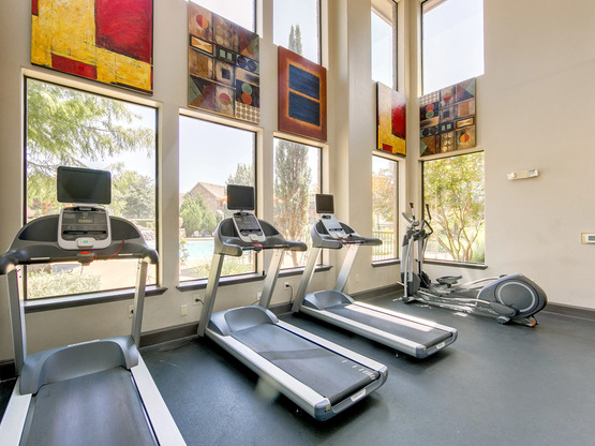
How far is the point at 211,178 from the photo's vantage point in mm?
3734

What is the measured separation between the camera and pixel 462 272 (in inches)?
221

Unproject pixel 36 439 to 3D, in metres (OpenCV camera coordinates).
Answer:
(-1.51, 1.25, 1.51)

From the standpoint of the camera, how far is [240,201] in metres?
3.32

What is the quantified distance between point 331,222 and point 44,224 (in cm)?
333

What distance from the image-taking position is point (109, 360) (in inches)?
91.6

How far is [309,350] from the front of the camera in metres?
2.75

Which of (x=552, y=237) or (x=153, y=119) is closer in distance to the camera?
(x=153, y=119)

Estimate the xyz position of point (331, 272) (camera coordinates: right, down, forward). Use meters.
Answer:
(0.59, 0.89, 5.04)

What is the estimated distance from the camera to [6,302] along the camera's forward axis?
91.4 inches

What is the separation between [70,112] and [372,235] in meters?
4.93

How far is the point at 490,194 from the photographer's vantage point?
5.25m

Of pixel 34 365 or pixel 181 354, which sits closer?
pixel 34 365

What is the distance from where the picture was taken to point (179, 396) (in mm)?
2216

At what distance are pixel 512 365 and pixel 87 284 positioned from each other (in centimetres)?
446

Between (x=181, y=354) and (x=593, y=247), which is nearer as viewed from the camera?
(x=181, y=354)

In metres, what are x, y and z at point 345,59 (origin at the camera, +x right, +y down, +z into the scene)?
(0.83, -2.89, 4.98)

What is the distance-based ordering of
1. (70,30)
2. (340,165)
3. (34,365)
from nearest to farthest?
(34,365) → (70,30) → (340,165)

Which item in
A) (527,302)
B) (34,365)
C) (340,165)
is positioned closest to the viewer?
(34,365)

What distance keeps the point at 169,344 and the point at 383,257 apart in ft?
14.6

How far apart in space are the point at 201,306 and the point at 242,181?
181 centimetres

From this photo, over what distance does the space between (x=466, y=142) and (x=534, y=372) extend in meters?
4.16

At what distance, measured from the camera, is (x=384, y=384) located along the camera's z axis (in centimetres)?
253
